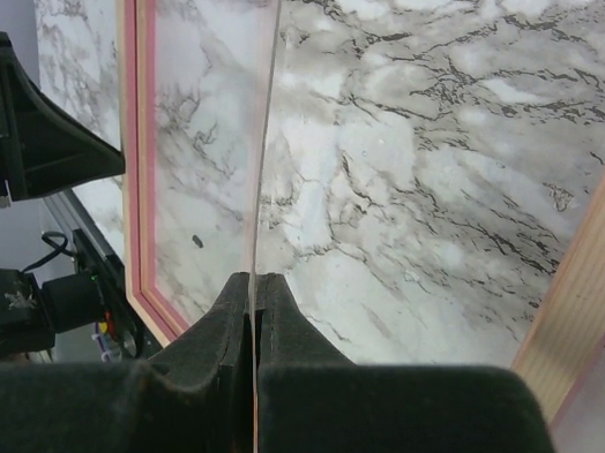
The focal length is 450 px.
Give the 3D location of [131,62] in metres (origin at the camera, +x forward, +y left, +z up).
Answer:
(0.323, 0.126, 0.120)

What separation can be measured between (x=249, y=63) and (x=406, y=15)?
101 millimetres

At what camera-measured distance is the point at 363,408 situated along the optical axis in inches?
1.26

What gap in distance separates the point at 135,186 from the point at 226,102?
141mm

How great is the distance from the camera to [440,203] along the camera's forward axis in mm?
178

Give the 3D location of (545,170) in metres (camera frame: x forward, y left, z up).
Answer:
(0.148, -0.078, 0.018)

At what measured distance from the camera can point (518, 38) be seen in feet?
0.475

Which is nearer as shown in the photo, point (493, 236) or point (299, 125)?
point (493, 236)

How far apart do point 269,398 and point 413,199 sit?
16.3cm

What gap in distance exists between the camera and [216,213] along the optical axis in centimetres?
30.6

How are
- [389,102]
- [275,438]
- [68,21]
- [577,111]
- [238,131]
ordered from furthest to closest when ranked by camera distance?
1. [68,21]
2. [238,131]
3. [389,102]
4. [577,111]
5. [275,438]

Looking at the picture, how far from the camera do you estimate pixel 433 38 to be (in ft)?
0.544

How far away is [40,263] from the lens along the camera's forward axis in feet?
1.710

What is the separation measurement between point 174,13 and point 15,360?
38.9 cm

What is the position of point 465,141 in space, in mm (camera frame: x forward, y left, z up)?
(165, -58, 31)

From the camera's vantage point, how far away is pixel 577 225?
14.4cm

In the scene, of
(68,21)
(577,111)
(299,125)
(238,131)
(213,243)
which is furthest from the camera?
(68,21)

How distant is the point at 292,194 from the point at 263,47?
0.078 m

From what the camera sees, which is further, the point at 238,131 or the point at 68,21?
the point at 68,21

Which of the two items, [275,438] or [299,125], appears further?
[299,125]

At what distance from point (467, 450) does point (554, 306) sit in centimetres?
14.3

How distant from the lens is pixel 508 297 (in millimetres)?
166

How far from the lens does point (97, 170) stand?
0.340 meters
